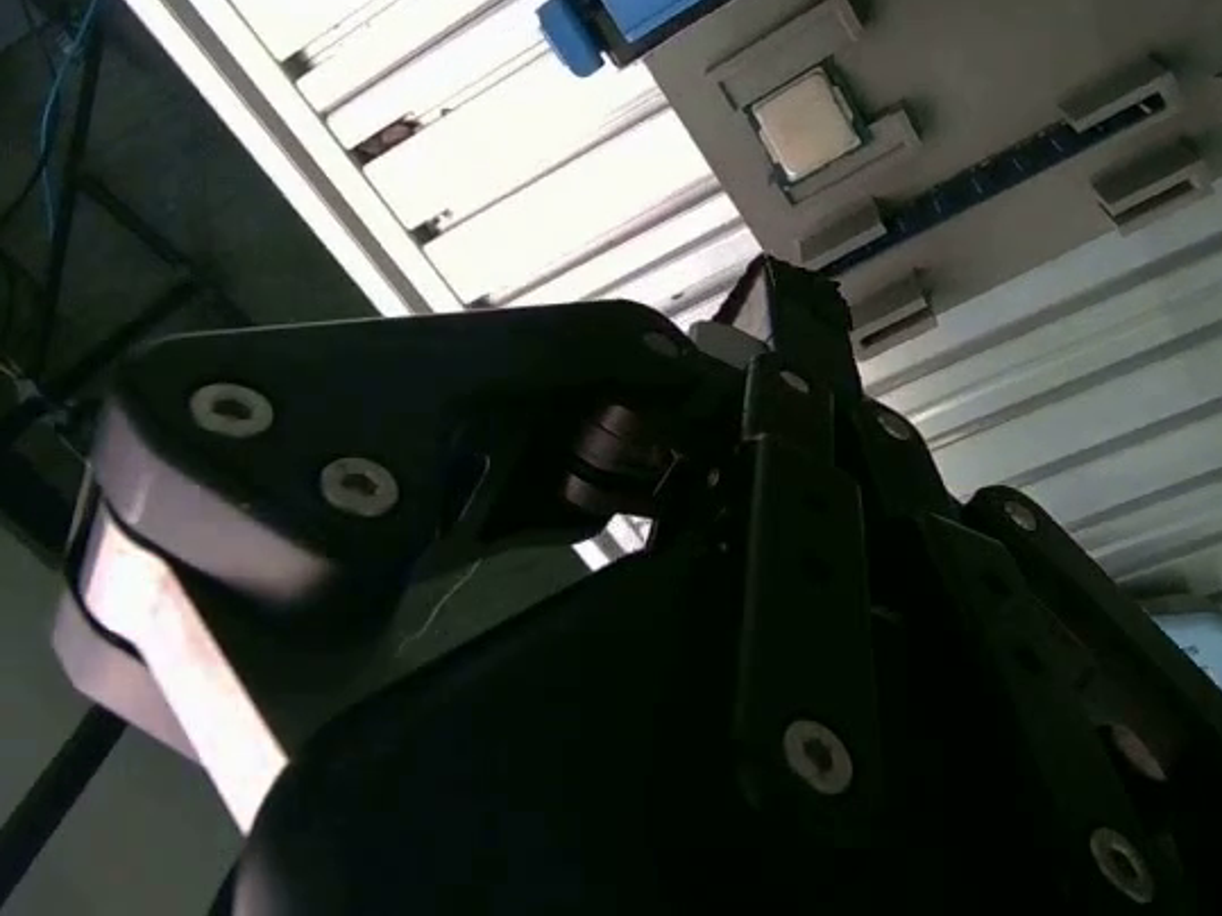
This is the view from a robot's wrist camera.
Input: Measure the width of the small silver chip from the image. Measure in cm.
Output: The width of the small silver chip is 3.2 cm.
